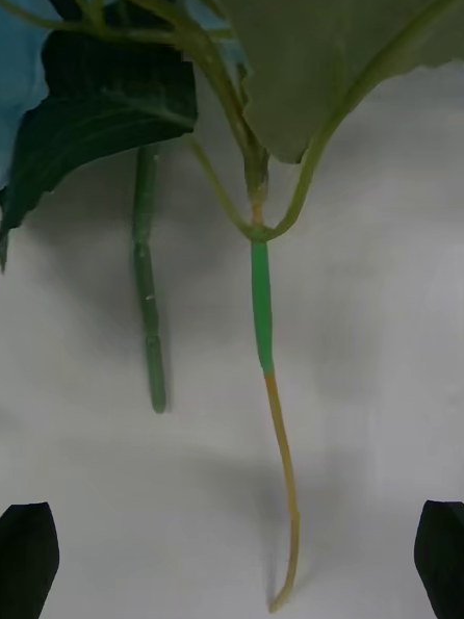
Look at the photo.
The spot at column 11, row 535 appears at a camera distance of 0.085m.
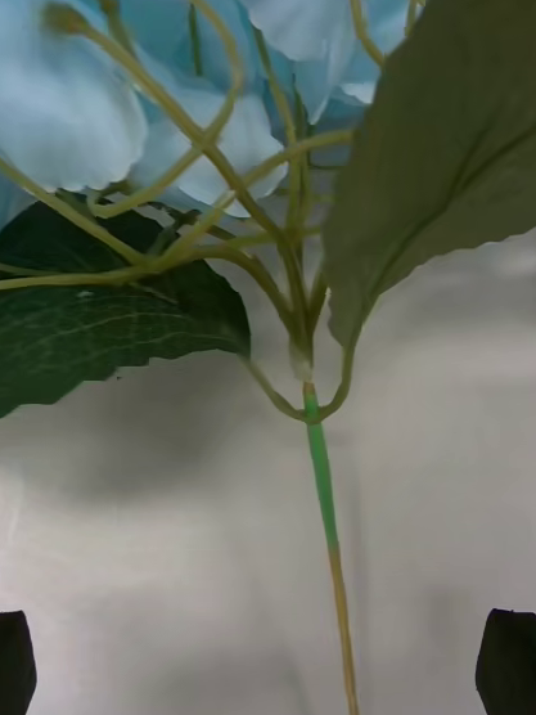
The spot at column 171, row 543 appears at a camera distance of 0.143m.
